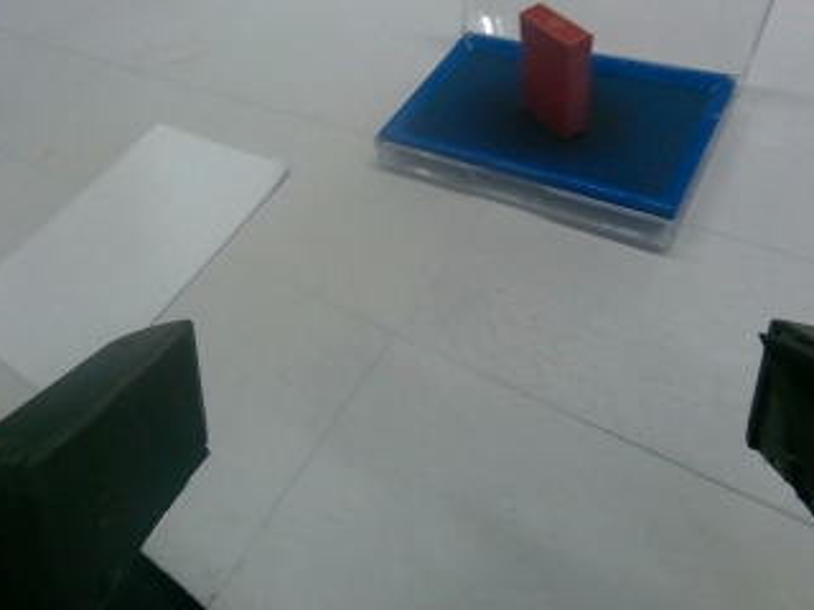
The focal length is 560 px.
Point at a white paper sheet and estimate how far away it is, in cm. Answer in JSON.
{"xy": [100, 270], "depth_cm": 26.1}
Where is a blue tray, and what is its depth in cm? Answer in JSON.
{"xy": [624, 166], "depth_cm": 21.7}
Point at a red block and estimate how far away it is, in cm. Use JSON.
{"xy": [558, 44], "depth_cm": 20.3}
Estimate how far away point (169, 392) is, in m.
0.080
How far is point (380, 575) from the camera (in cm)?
16.4
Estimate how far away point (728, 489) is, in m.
0.160
